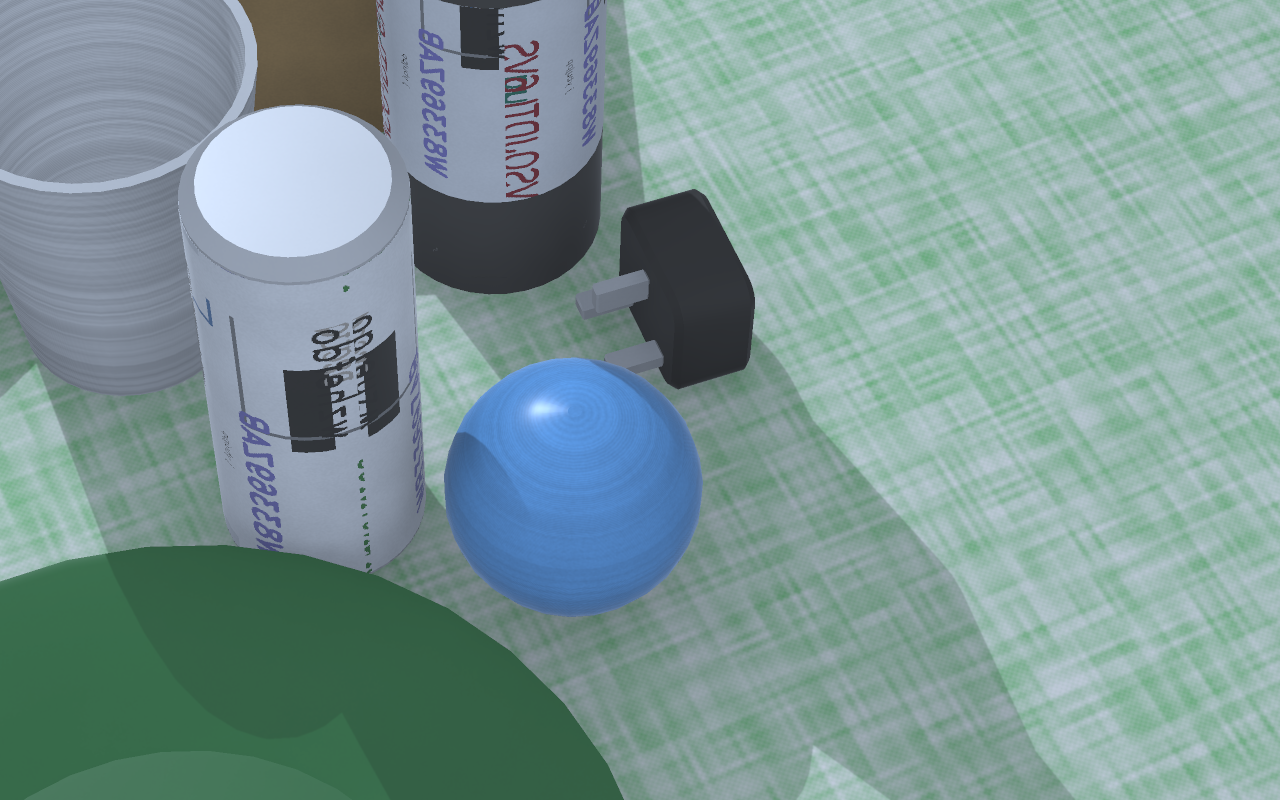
| measured depth of the ball located at 573,487 | 73 cm |
| nearer to lens (the cup located at 102,125 / the point at 353,149) | the point at 353,149 |
| lens-to-can located at 308,332 distance | 69 cm |
| the plug located at 678,292 observed depth | 79 cm |
| which nearer the point at 1142,244 or the point at 668,467 | the point at 668,467 |
